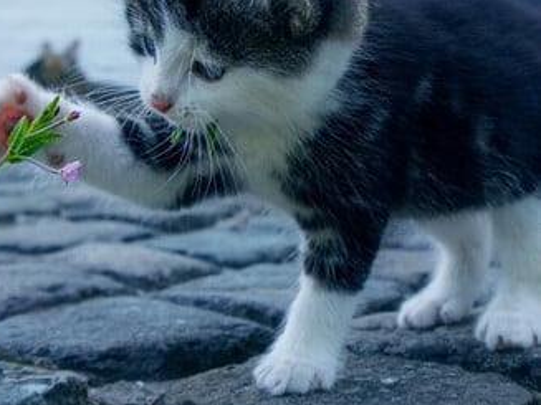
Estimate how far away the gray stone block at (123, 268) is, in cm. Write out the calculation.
Edges: (50, 257), (216, 269)
Real span ~ 5.6 cm
Span in pixels = sqrt((216 - 50)**2 + (269 - 257)**2) = 166 px
Focal length ~ 1900 px
Depth = focal length * real span / span in pixels = 1900 * 5.6 / 166 = 64.1 cm
